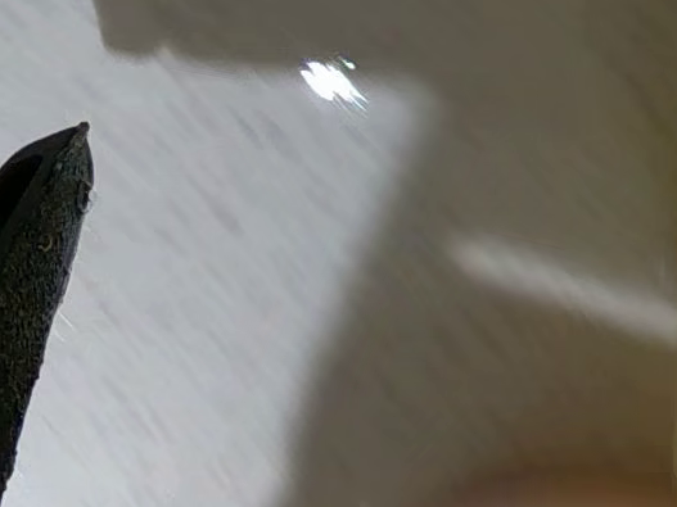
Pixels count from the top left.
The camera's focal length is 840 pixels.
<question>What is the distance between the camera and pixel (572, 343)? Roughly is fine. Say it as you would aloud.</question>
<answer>one hundred seventy-four millimetres</answer>
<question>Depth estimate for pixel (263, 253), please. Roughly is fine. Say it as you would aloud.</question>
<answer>one hundred sixty-six millimetres</answer>
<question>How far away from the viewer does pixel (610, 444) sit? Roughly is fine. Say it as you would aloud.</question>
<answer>one hundred ninety millimetres</answer>
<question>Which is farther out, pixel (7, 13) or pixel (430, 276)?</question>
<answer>pixel (430, 276)</answer>
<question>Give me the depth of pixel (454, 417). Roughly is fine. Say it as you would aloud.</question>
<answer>one hundred eighty-nine millimetres</answer>
